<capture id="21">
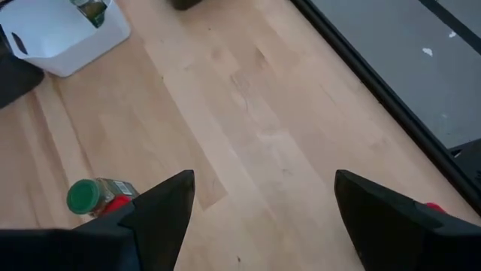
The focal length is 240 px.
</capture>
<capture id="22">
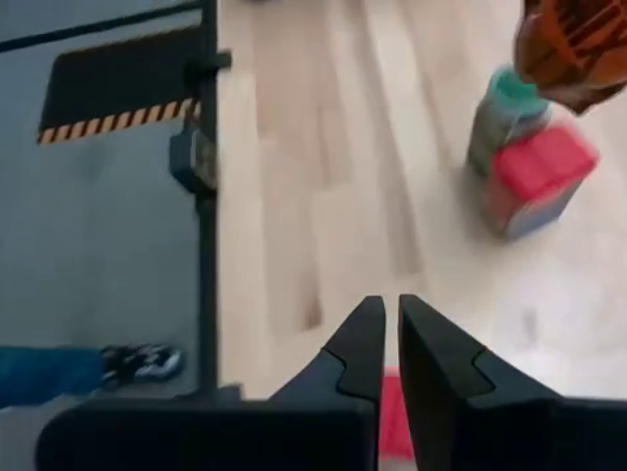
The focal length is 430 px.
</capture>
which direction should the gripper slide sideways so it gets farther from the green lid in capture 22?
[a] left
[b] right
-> [a] left
